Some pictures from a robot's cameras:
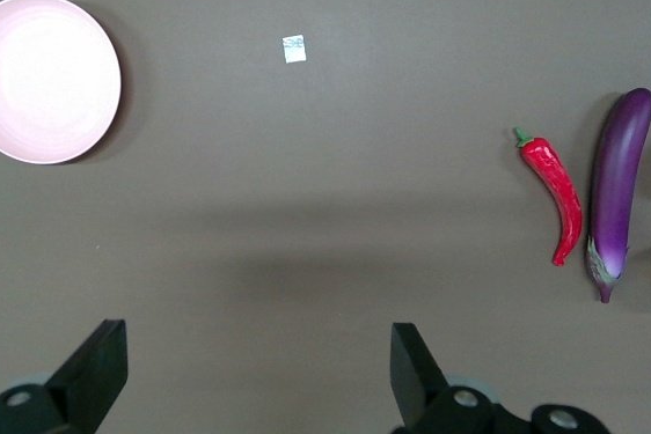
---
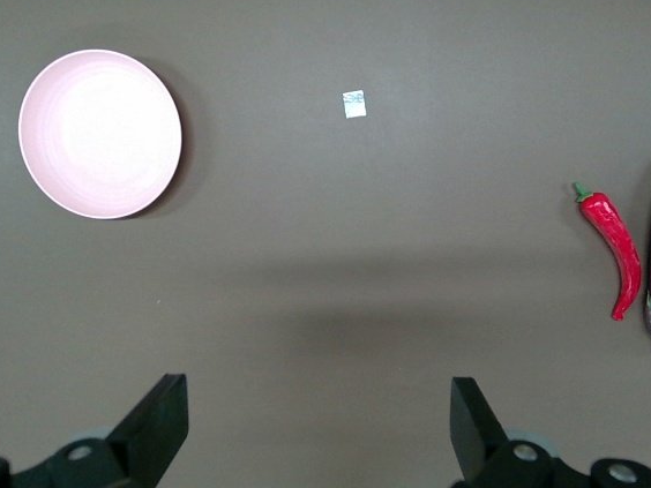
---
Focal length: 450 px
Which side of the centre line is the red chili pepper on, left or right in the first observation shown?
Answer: right
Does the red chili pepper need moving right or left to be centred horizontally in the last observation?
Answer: left
